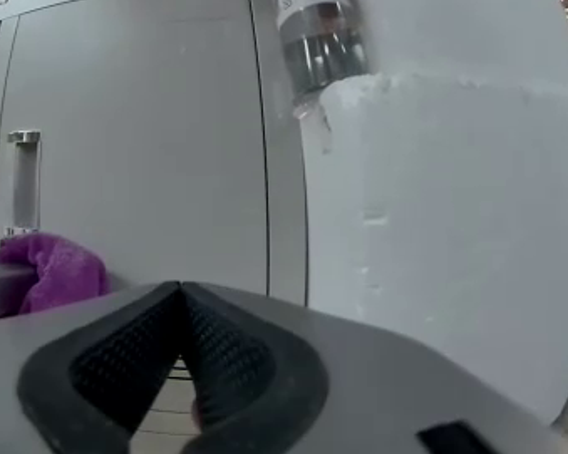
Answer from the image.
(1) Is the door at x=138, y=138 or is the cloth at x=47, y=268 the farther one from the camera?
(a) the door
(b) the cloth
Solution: a
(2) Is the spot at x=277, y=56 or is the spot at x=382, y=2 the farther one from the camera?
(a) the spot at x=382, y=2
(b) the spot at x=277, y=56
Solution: b
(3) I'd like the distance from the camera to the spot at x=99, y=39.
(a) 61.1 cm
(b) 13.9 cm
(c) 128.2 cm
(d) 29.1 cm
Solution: b
